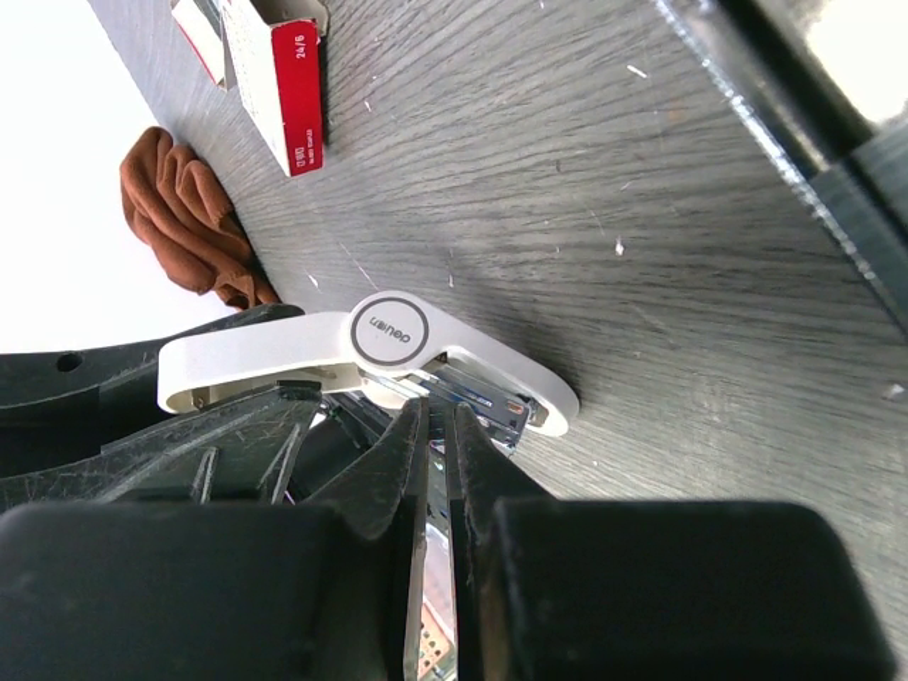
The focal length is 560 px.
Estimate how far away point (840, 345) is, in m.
0.080
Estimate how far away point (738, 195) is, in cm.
8.1
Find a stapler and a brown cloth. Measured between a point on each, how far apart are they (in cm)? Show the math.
Stapler: at (399, 351), depth ≈ 14.9 cm
Brown cloth: at (178, 209), depth ≈ 45.8 cm
Gap in the image plane ≈ 23.9 cm
Depth gap = 45.8 - 14.9 = 30.9 cm
Total distance = √(gap in the image plane² + depth gap²) = √(23.9² + 30.9²) = 39.1 cm
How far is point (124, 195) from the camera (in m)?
0.490
